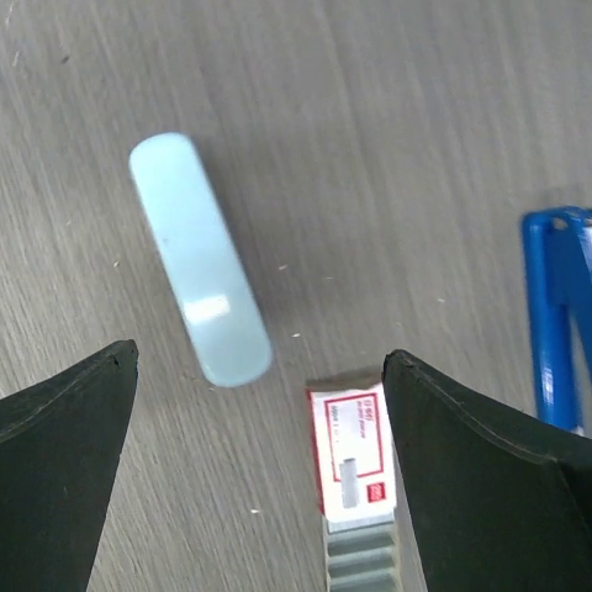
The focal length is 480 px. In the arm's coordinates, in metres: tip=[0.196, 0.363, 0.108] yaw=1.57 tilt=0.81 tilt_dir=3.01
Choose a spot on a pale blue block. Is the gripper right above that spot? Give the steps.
Pale blue block: pixel (206, 274)
Going straight down, the gripper lands at: (248, 338)
Offset right in the picture ~ -0.015 m
Offset up in the picture ~ 0.023 m
Picture right, in the arm's axes = (cos(yaw), sin(yaw)) = (cos(1.57), sin(1.57)) = (0.001, 1.000)
Picture up, in the arm's axes = (-sin(yaw), cos(yaw)) = (-1.000, 0.001)
Move = offset right * picture right + offset up * picture up = -0.015 * (0.001, 1.000) + 0.023 * (-1.000, 0.001) = (-0.023, -0.015) m
Goal = tip + move = (0.196, 0.363) + (-0.023, -0.015) = (0.173, 0.348) m
Distance to move = sqrt((-0.023)**2 + (-0.015)**2) = 0.027 m
Lined up (within 0.02 m)? 0.027 >= 0.02, so no
